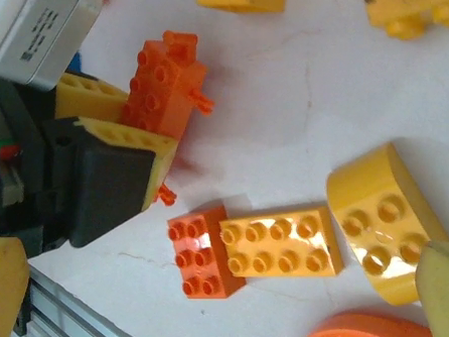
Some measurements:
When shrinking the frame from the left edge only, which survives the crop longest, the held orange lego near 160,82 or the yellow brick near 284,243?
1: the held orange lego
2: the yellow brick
2
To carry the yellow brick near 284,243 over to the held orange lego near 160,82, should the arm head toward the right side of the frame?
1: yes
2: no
2
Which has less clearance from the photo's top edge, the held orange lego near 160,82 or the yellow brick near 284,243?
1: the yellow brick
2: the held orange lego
2
